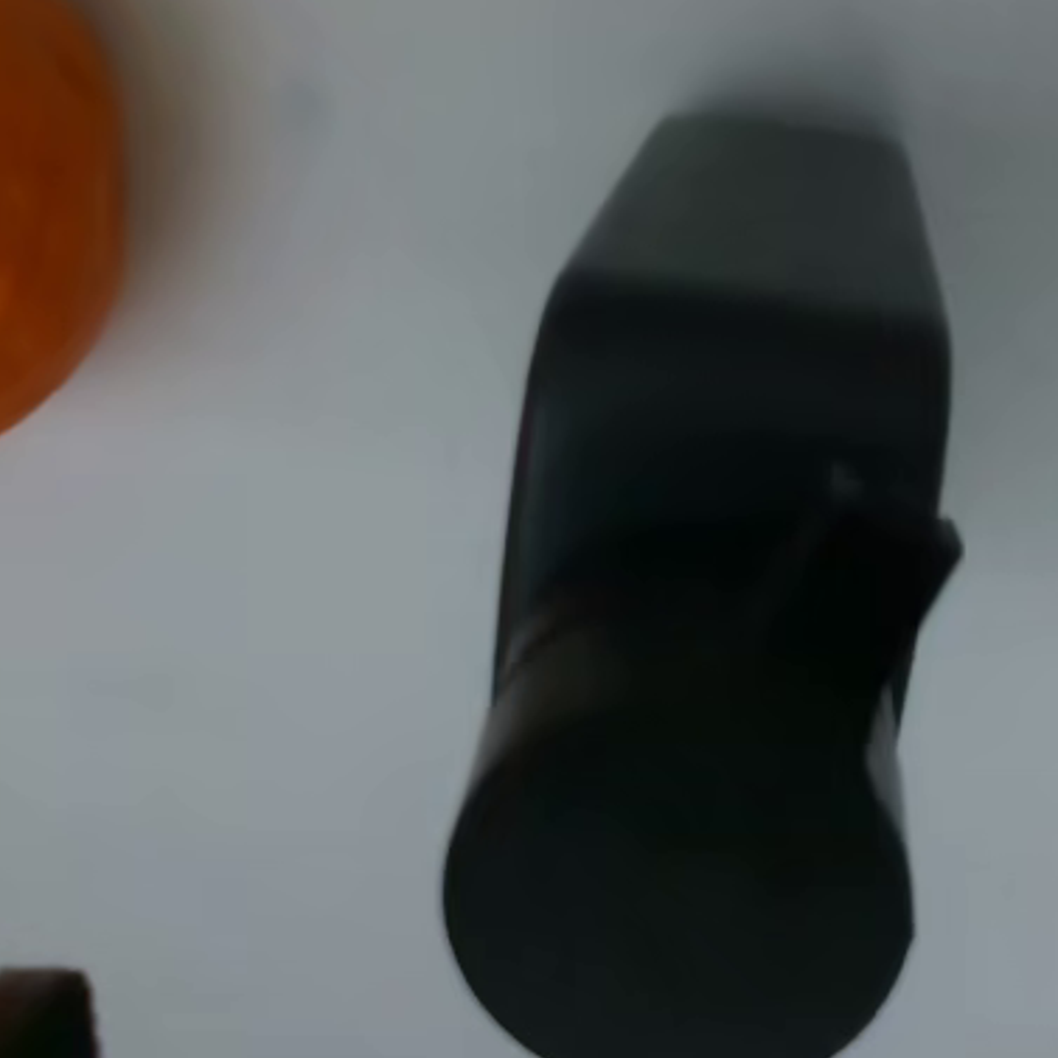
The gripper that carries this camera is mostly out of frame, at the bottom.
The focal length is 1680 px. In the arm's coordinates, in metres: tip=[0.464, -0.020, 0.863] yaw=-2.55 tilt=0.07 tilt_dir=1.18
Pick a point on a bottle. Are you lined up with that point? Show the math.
Bottle: at (705, 610)
Spot straight below the gripper: (665, 1049)
Offset right in the picture ~ 0.002 m
Offset up in the picture ~ 0.028 m
Picture right, in the arm's axes = (cos(yaw), sin(yaw)) = (cos(-2.55), sin(-2.55)) = (-0.830, -0.558)
Picture up, in the arm's axes = (-sin(yaw), cos(yaw)) = (0.558, -0.830)
Move = offset right * picture right + offset up * picture up = 0.002 * (-0.830, -0.558) + 0.028 * (0.558, -0.830) = (0.014, -0.024) m
New position = tip + move = (0.464, -0.020) + (0.014, -0.024) = (0.478, -0.044) m
Distance to move = sqrt(0.014**2 + (-0.024)**2) = 0.028 m
Lined up (within 0.02 m)? 0.028 >= 0.02, so no
